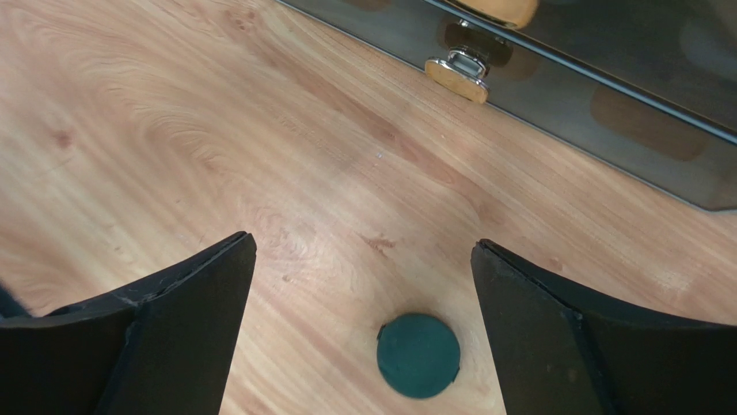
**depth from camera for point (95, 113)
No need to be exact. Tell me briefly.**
Maybe 287 millimeters.

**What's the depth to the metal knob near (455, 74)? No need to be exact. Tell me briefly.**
Maybe 195 millimeters.

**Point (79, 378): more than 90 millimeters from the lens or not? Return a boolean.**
false

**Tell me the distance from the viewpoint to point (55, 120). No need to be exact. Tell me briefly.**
Its depth is about 291 millimeters.

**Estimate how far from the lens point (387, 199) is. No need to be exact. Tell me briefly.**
249 millimeters, roughly.

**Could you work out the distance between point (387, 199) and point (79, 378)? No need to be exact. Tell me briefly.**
Close to 201 millimeters.

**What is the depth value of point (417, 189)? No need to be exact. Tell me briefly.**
About 247 millimeters from the camera.

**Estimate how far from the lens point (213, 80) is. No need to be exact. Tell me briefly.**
I'd say 275 millimeters.

